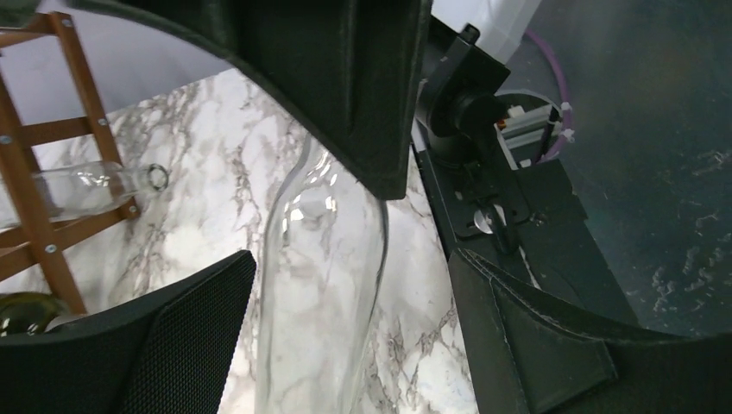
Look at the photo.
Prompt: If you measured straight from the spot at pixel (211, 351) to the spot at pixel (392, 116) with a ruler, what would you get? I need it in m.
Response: ~0.097 m

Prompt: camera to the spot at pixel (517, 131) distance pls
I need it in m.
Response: ~0.382 m

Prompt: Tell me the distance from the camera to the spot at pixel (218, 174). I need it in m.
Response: ~0.457 m

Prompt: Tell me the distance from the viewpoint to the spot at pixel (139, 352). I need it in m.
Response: ~0.074 m

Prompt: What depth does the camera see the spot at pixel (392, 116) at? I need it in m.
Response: ~0.135 m

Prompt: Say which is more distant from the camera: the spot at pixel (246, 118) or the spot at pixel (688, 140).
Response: The spot at pixel (246, 118)

